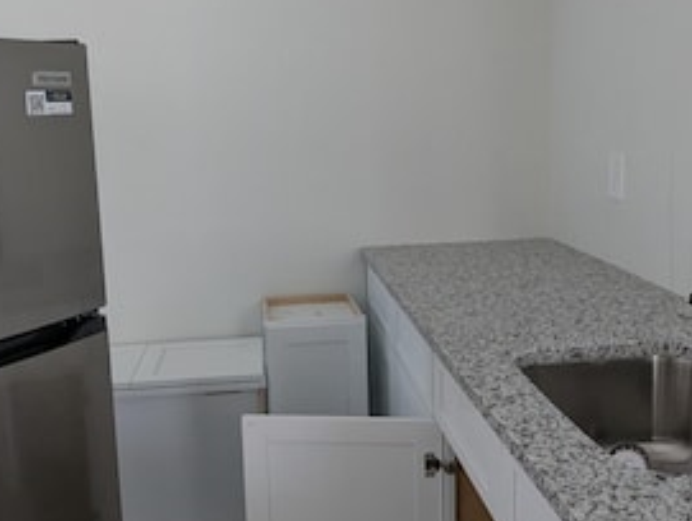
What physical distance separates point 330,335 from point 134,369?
1.98ft

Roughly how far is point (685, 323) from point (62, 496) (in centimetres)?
130

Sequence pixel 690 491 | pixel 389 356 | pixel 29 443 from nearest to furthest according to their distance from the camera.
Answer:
pixel 690 491, pixel 29 443, pixel 389 356

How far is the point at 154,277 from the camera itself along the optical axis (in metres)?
2.49

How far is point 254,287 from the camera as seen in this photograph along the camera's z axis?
8.32 feet

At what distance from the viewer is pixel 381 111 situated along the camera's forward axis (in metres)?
2.47

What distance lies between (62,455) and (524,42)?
1.92m

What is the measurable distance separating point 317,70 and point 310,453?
1.23 meters

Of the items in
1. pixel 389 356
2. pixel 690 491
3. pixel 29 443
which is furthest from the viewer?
pixel 389 356

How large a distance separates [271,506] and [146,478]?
53 centimetres

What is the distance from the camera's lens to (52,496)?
140 centimetres

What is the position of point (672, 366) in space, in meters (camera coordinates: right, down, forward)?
(0.63, 0.20, 1.48)

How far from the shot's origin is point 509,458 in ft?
3.90

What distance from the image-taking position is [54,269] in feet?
4.46

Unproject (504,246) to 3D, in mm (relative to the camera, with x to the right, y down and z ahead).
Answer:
(522, -53, 2493)

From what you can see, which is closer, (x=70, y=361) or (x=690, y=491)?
(x=690, y=491)

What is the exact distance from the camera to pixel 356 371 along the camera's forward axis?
229 centimetres

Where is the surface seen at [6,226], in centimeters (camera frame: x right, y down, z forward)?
(-58, -6, 126)

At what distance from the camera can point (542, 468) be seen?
99 cm

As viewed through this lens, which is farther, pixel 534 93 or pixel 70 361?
pixel 534 93

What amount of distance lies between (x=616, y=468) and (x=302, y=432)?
101 centimetres

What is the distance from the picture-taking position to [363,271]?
8.45 ft

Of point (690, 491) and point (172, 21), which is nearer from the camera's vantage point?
point (690, 491)
